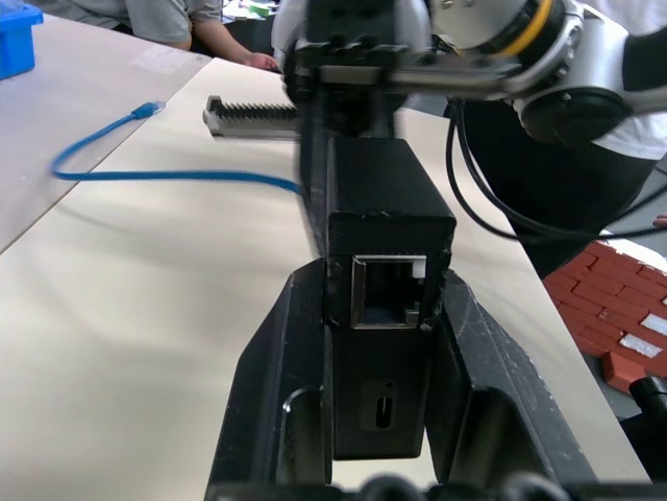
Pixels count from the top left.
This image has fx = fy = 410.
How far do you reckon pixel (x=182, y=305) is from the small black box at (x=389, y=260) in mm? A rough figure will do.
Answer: 202 mm
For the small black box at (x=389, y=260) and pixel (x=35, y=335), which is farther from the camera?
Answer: Pixel (x=35, y=335)
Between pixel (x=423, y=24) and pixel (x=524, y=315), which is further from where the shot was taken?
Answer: Pixel (x=524, y=315)
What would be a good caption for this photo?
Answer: Robot gripper holding a black box with a network port
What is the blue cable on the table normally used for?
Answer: It is normally used to connect devices to a wired network.
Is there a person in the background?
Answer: Yes, partly in view.
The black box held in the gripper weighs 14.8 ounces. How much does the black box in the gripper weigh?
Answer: 14.8 ounces
